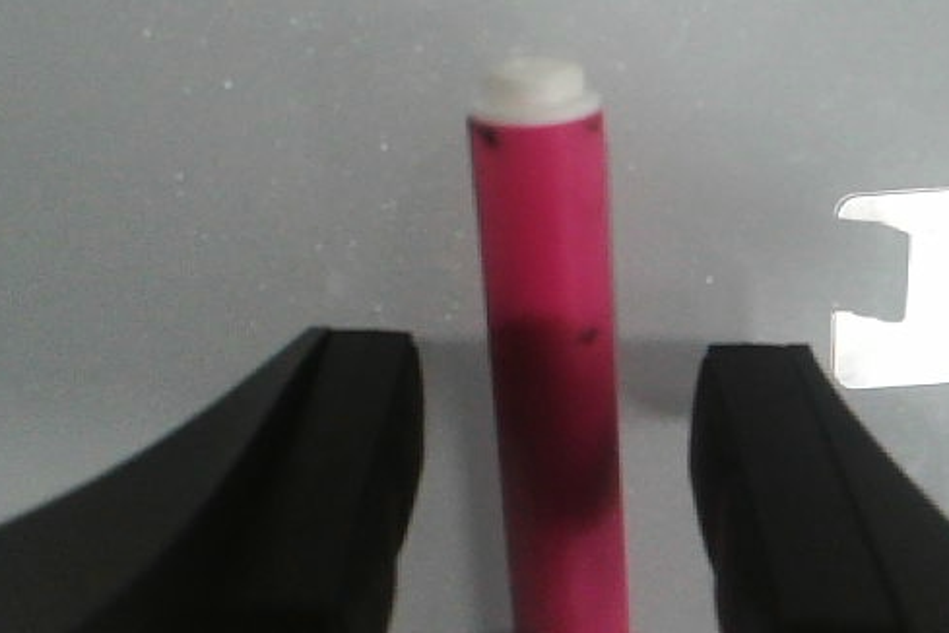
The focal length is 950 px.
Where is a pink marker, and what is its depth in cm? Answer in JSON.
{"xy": [538, 133], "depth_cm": 10.1}
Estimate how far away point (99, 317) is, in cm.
12.1
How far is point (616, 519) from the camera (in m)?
0.119
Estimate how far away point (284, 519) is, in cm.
8.2
